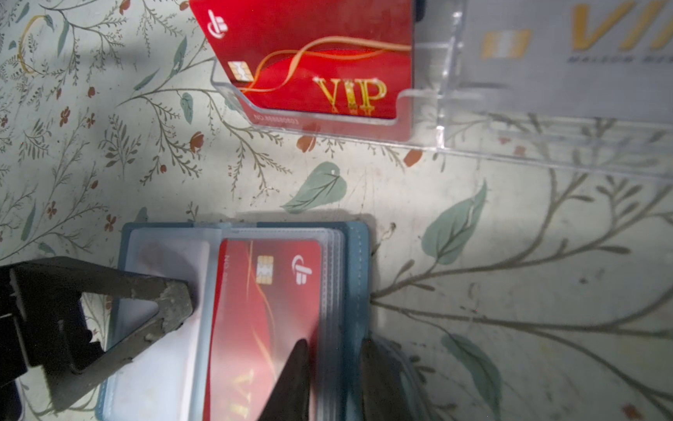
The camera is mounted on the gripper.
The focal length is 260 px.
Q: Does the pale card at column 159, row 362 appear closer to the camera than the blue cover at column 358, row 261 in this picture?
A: nope
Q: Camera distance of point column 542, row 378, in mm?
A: The camera is 83 mm from point column 542, row 378.
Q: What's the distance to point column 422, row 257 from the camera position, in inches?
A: Approximately 4 in.
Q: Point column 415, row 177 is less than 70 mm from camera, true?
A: nope
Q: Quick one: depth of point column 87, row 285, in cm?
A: I'd estimate 12 cm.
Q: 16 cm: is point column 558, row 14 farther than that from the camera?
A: nope
